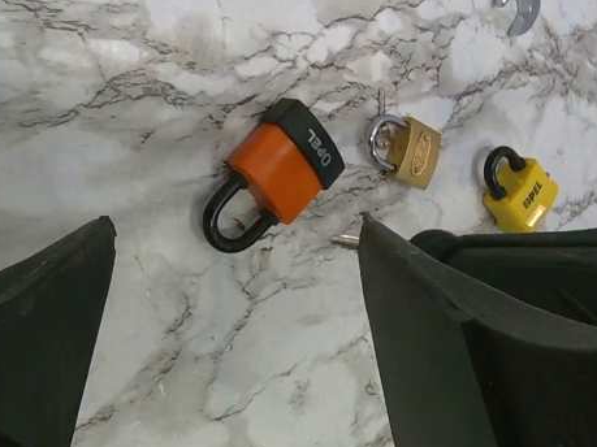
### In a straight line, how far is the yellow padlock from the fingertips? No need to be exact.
273mm

